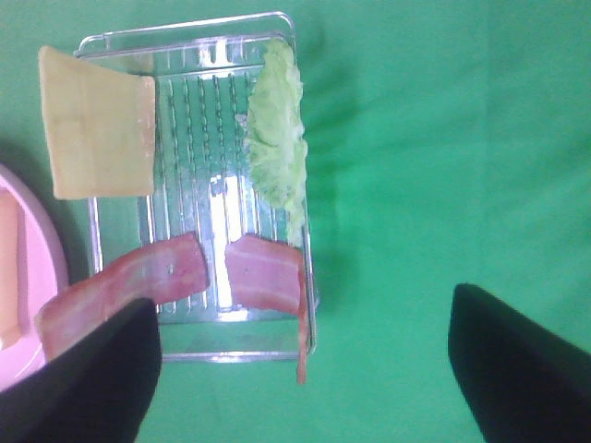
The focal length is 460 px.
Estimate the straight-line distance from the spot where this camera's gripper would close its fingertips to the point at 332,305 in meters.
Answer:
0.202

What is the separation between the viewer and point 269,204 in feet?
1.032

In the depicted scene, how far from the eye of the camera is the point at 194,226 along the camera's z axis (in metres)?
0.323

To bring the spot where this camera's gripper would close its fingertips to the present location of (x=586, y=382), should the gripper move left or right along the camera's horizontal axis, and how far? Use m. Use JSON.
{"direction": "right", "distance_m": 0.046}

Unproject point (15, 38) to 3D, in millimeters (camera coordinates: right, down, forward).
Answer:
(-201, -119, 334)

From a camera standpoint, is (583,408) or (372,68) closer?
(583,408)

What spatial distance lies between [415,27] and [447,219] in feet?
0.413

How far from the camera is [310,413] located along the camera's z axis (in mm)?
324

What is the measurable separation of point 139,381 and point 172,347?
0.242 meters

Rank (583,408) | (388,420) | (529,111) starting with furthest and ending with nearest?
(388,420) → (529,111) → (583,408)

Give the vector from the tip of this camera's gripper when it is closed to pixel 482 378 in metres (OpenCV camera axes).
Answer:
(0.041, 0.007, -0.017)

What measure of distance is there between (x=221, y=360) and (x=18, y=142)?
0.709 feet

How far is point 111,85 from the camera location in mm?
293

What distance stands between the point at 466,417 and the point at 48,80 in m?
0.328

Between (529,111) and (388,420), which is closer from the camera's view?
(529,111)

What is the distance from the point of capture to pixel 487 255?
302 millimetres

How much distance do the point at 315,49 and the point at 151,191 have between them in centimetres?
14.8

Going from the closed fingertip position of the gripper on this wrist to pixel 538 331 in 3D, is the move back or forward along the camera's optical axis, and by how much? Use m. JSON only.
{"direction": "back", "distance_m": 0.029}

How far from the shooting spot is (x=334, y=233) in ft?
1.028

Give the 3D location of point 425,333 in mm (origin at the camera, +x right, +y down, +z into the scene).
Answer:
(87, 87, 310)

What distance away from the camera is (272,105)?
11.39 inches

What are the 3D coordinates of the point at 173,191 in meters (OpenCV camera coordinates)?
(-0.085, -0.009, 0.324)

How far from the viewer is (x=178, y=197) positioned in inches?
12.74

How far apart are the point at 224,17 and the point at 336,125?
106 mm

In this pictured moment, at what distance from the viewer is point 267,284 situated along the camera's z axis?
314 millimetres

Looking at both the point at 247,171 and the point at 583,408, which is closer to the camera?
the point at 583,408

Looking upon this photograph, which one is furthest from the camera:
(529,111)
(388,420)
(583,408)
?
(388,420)
